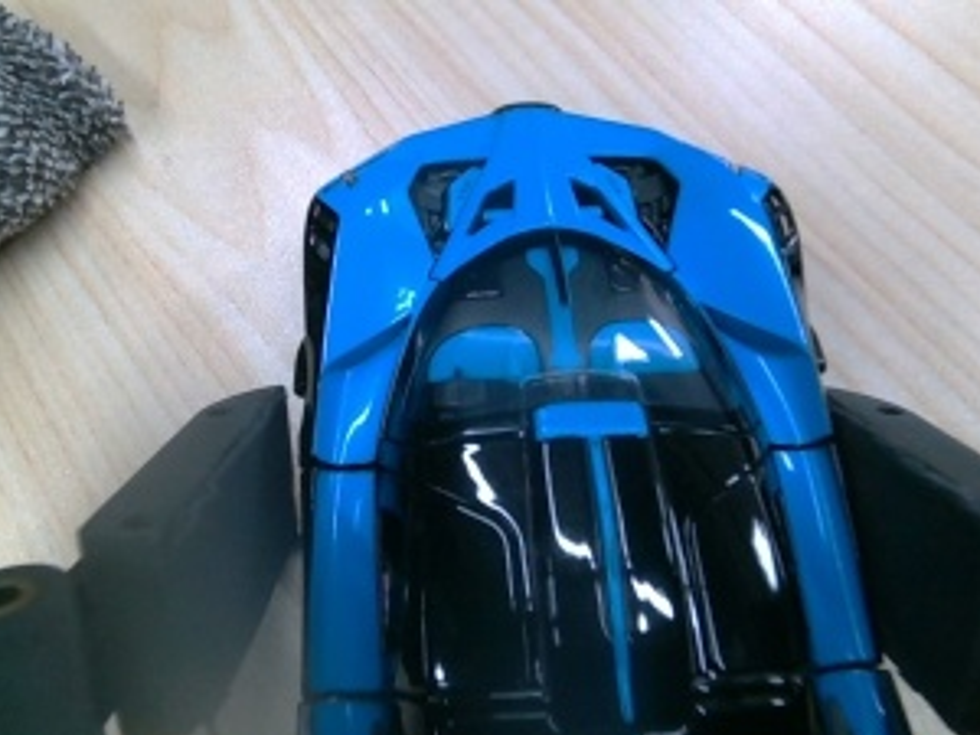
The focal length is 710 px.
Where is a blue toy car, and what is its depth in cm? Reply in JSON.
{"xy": [589, 615], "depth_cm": 6.7}
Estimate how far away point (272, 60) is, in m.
0.142
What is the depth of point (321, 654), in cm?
7.0
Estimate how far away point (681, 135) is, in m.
0.133
